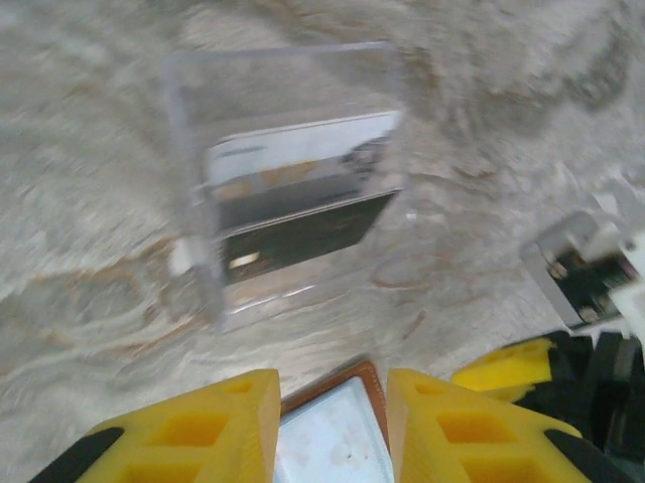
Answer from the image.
(1) So how far is the surface at (415, 194) from the surface at (433, 423)? Answer in millimeters.
Solution: 212
(2) What's the depth to the surface at (526, 220)? Answer in millimeters.
Solution: 310
(3) Which would the camera see as farther away: the surface at (415, 194) or the surface at (433, 423)?
Solution: surface at (415, 194)
(4) What's the distance between the surface at (517, 390) and the surface at (441, 261)? Answer in millimeters.
Solution: 110
(5) Along the viewing direction, how far away is the surface at (517, 390)? Answer in millimeters.
Solution: 175
(6) Range to the surface at (587, 64)? Answer in millimeters.
Solution: 350
(7) From where the camera stands, is the surface at (441, 261) or the surface at (271, 249) closer?
Solution: surface at (271, 249)
(8) how far away is the surface at (526, 220) from the surface at (587, 64)
Answer in millimeters.
Solution: 166
